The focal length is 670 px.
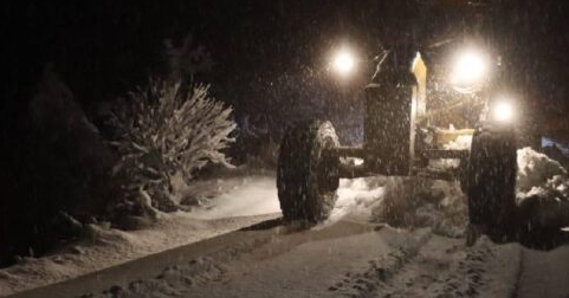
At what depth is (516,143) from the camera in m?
8.19

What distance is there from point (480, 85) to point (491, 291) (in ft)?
16.6

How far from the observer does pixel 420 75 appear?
10.1m

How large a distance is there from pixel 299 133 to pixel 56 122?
27.0 ft

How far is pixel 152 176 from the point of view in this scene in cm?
1158

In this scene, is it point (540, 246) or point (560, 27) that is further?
point (560, 27)

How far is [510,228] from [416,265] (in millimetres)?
2116

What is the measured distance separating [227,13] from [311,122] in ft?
78.1

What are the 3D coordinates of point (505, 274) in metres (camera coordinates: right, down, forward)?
(2.15, 1.23, 6.41)

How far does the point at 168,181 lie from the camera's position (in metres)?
11.5

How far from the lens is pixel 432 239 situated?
8106 mm

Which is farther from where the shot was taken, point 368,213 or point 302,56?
point 302,56

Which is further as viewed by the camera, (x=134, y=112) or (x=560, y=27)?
(x=560, y=27)

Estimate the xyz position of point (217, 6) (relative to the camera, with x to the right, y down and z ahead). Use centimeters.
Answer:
(-321, -682, 3203)

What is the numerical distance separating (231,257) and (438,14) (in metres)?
5.47

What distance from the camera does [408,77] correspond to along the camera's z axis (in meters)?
8.78

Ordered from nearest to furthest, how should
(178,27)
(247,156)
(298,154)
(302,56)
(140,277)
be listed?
(140,277), (298,154), (247,156), (178,27), (302,56)

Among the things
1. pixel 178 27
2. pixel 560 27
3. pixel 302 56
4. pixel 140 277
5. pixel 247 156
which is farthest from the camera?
pixel 560 27

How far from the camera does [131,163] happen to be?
448 inches

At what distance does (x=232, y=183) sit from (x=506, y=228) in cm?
696

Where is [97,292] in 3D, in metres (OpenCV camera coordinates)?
(-1.67, 1.29, 6.07)

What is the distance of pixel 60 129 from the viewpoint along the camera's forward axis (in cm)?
1527

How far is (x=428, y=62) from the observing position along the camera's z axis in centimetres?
1034
